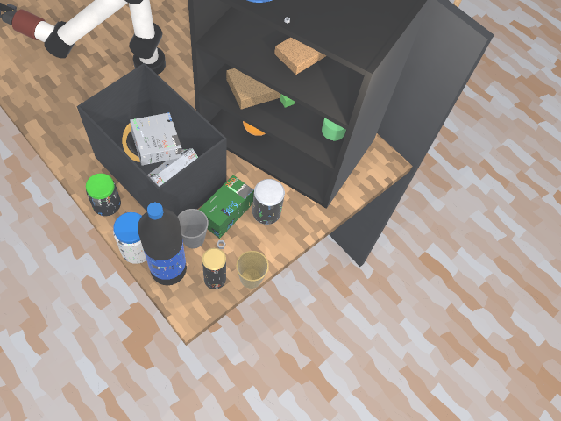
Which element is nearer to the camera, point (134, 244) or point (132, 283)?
point (134, 244)

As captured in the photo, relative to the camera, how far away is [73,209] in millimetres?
2214

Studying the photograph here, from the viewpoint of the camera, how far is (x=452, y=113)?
2.591m

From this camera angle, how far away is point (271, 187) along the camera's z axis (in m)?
1.385

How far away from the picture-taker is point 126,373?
1948mm

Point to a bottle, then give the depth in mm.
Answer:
(162, 244), 1157 mm

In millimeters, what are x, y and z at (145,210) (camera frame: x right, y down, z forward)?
(-343, -1, 1447)

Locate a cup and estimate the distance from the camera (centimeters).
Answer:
[252,268], 139.7 centimeters

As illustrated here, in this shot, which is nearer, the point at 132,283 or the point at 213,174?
the point at 213,174

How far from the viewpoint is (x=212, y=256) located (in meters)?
1.263

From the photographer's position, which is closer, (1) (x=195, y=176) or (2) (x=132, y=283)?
(1) (x=195, y=176)

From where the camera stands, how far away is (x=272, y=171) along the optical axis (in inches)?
59.84

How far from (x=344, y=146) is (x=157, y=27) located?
0.684 m

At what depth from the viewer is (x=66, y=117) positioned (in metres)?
1.558

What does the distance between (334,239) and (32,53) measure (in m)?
1.253

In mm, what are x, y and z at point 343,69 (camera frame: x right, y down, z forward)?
(136, -306, 1259)

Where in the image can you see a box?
(227, 205)

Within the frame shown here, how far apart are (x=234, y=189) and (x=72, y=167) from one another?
0.446 metres

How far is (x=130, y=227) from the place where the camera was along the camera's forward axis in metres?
1.283

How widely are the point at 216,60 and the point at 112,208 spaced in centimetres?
44.7
